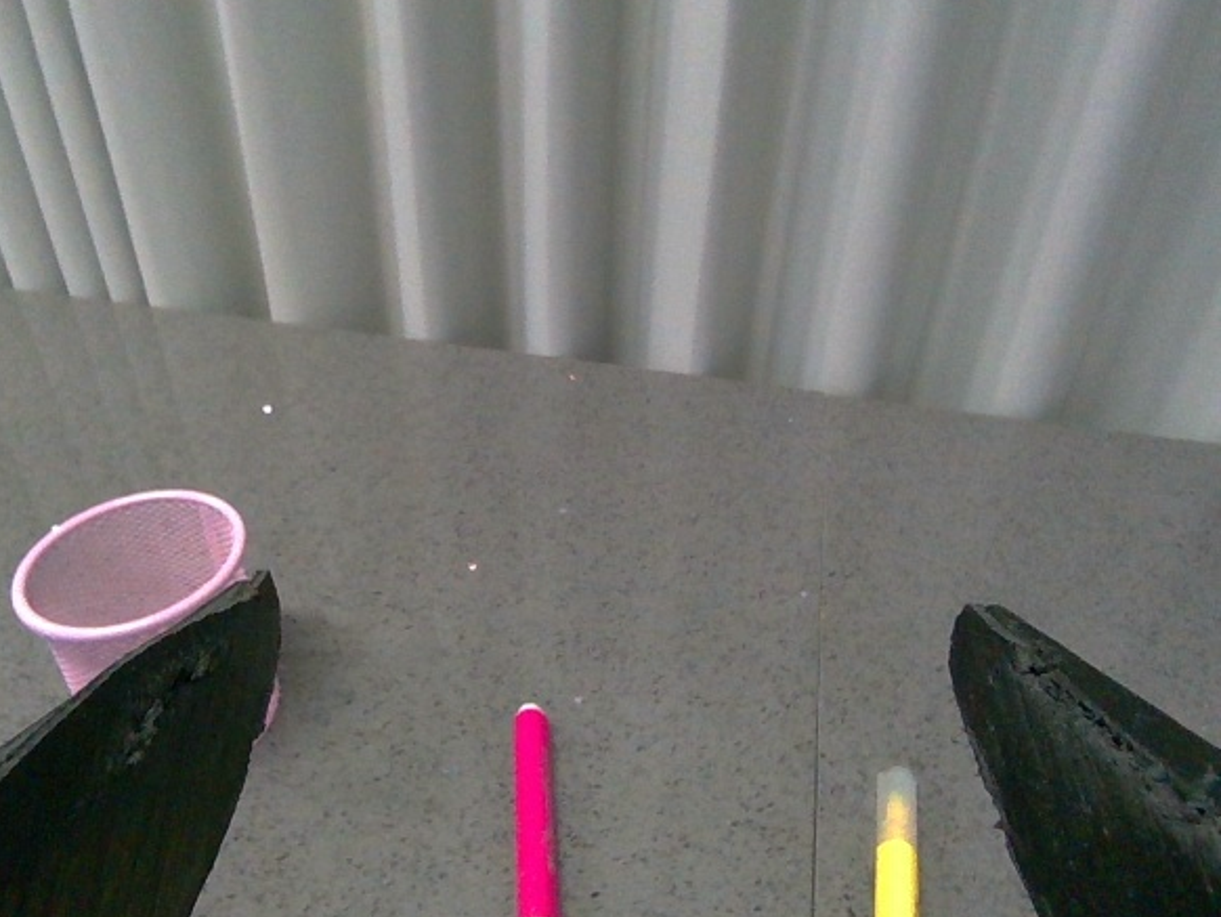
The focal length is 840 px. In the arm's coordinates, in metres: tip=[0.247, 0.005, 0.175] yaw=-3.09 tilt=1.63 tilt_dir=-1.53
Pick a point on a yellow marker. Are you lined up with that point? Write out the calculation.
Yellow marker: at (894, 852)
Where the gripper would land if lowered straight down: below the picture
Gap right in the picture ≈ 0.119 m
Gap up in the picture ≈ 0.134 m
Picture right, in the arm's axes = (cos(yaw), sin(yaw)) = (cos(-3.09), sin(-3.09)) = (-0.999, -0.052)
Picture up, in the arm's axes = (-sin(yaw), cos(yaw)) = (0.052, -0.999)
Move = gap right × picture right + gap up × picture up = 0.119 × (-0.999, -0.052) + 0.134 × (0.052, -0.999) = (-0.112, -0.140) m
Target = tip + move = (0.247, 0.005) + (-0.112, -0.140) = (0.135, -0.135) m
Distance to move = √((-0.112)² + (-0.140)²) = 0.179 m
Lined up (within 0.02 m)? 0.179 ≥ 0.02, so no
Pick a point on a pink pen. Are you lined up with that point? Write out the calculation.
Pink pen: at (536, 813)
Where the gripper would land if lowered straight down: below the picture
Gap right in the picture ≈ -0.020 m
Gap up in the picture ≈ 0.153 m
Picture right, in the arm's axes = (cos(yaw), sin(yaw)) = (cos(-3.09), sin(-3.09)) = (-0.999, -0.052)
Picture up, in the arm's axes = (-sin(yaw), cos(yaw)) = (0.052, -0.999)
Move = gap right × picture right + gap up × picture up = -0.020 × (-0.999, -0.052) + 0.153 × (0.052, -0.999) = (0.028, -0.152) m
Target = tip + move = (0.247, 0.005) + (0.028, -0.152) = (0.275, -0.147) m
Distance to move = √(0.028² + (-0.152)²) = 0.155 m
Lined up (within 0.02 m)? 0.155 ≥ 0.02, so no
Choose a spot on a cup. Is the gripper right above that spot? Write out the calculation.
Cup: at (126, 580)
Where the gripper would land if lowered straight down: below the picture
Gap right in the picture ≈ -0.208 m
Gap up in the picture ≈ 0.232 m
Picture right, in the arm's axes = (cos(yaw), sin(yaw)) = (cos(-3.09), sin(-3.09)) = (-0.999, -0.052)
Picture up, in the arm's axes = (-sin(yaw), cos(yaw)) = (0.052, -0.999)
Move = gap right × picture right + gap up × picture up = -0.208 × (-0.999, -0.052) + 0.232 × (0.052, -0.999) = (0.220, -0.221) m
Target = tip + move = (0.247, 0.005) + (0.220, -0.221) = (0.467, -0.216) m
Distance to move = √(0.220² + (-0.221)²) = 0.312 m
Lined up (within 0.02 m)? 0.312 ≥ 0.02, so no
